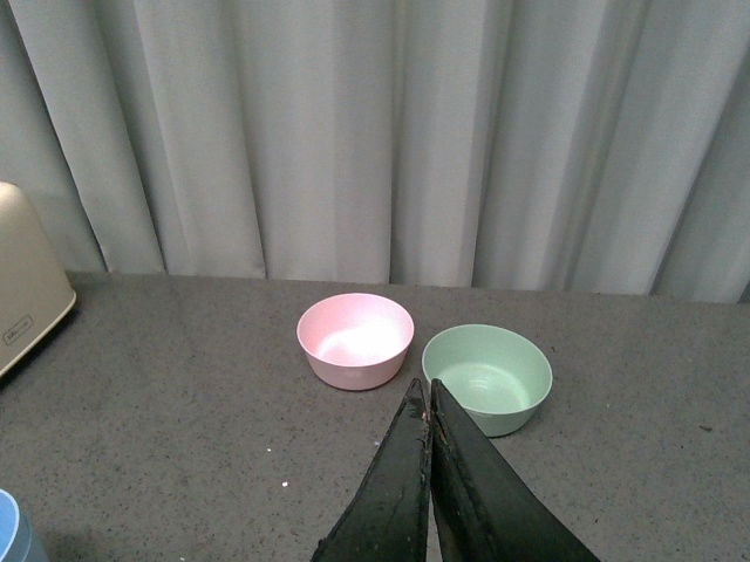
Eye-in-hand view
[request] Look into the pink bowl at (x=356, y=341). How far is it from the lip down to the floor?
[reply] Approximately 1.7 inches
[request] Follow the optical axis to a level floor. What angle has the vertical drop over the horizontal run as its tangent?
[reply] Approximately 32 deg
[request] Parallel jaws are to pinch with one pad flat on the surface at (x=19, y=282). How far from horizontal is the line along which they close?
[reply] Approximately 2 deg
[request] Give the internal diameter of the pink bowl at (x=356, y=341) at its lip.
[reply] Approximately 4.6 inches
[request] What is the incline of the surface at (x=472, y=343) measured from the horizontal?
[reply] Approximately 69 deg
